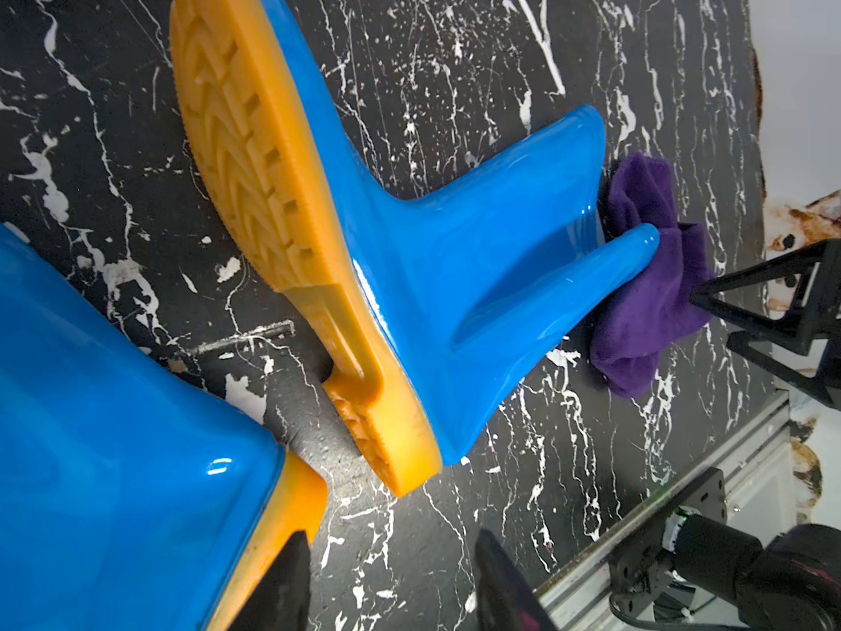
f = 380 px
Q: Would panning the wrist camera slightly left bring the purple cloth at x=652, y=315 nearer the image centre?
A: no
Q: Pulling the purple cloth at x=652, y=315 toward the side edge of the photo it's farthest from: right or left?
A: left
